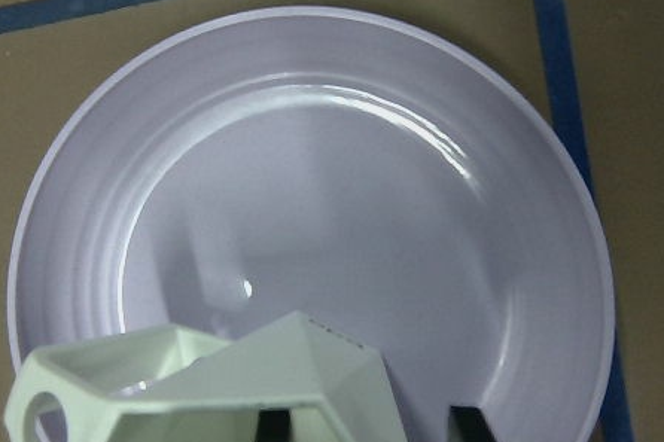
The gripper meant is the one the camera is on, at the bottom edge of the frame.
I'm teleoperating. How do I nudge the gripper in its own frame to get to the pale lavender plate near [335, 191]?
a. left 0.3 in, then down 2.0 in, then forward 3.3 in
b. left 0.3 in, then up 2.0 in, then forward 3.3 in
b
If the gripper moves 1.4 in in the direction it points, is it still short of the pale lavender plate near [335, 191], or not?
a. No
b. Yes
b
